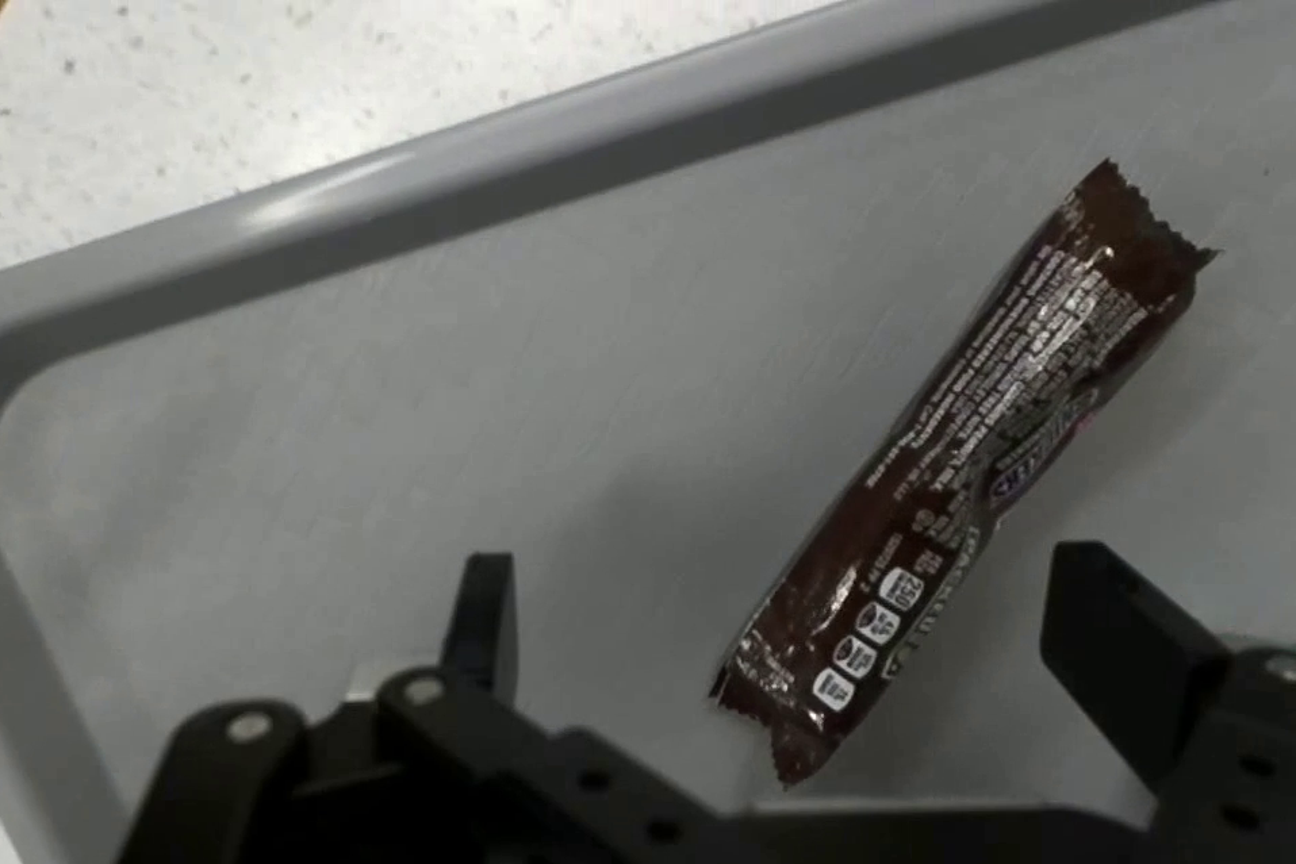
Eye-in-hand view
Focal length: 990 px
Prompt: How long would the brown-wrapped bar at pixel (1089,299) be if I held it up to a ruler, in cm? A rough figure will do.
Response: 13cm.

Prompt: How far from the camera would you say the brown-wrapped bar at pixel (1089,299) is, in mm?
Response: 186mm.

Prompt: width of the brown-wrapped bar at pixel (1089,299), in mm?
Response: 28mm.

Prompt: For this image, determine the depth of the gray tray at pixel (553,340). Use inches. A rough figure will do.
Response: 9in.

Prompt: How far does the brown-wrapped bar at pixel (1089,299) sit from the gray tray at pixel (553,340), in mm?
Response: 107mm.

